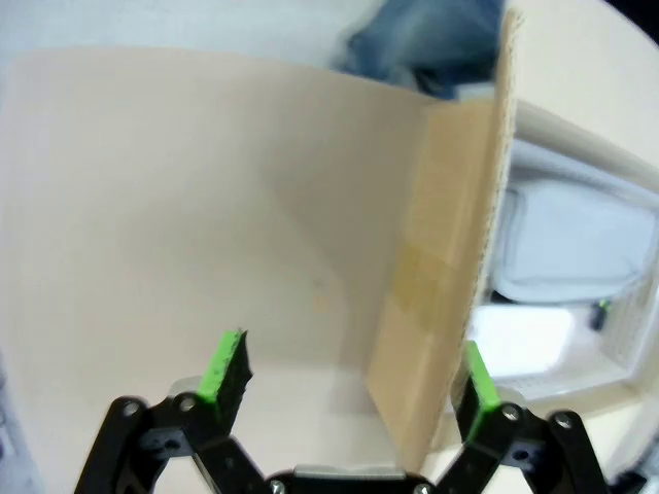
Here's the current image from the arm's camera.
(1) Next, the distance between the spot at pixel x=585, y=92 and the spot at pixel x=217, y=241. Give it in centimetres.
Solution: Roughly 29.4cm in a straight line.
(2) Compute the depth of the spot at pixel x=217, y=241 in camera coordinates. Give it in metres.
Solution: Maybe 0.290m.
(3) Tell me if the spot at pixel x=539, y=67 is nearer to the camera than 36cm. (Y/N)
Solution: Y
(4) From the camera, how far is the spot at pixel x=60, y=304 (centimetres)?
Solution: That's 27.6cm.
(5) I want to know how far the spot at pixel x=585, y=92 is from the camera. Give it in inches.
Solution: Roughly 7.4in.
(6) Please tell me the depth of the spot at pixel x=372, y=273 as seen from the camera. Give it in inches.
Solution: Roughly 12.6in from the viewpoint.
